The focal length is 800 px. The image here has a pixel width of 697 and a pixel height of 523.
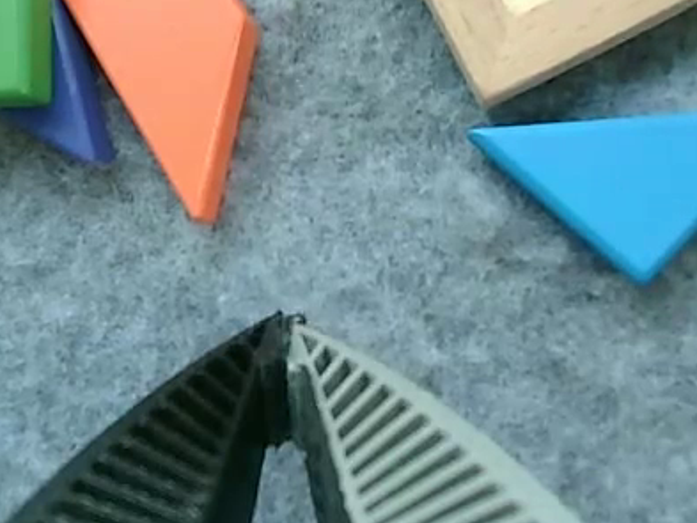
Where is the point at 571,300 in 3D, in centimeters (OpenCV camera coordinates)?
(3.4, 0.6, 12.3)

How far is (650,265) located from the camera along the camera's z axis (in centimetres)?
11.3

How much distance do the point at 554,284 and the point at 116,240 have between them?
0.238 feet

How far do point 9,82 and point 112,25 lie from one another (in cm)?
1.9

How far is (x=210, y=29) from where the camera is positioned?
12.5 centimetres

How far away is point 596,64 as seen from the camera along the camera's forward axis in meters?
0.123

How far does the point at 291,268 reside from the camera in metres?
0.131

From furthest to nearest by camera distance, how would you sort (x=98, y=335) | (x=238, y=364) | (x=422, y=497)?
(x=98, y=335), (x=238, y=364), (x=422, y=497)

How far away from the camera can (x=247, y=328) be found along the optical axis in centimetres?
12.5

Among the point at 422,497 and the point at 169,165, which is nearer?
the point at 422,497

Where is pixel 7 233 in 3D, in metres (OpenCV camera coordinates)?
(-0.060, -0.005, 0.140)

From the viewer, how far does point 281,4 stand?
0.131 meters

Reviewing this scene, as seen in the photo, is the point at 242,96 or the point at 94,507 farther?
the point at 242,96

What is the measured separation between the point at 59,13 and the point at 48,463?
2.99 inches

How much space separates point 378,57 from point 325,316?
1.68 inches

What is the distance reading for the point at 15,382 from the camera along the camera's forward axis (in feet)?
0.457

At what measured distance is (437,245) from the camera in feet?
0.416
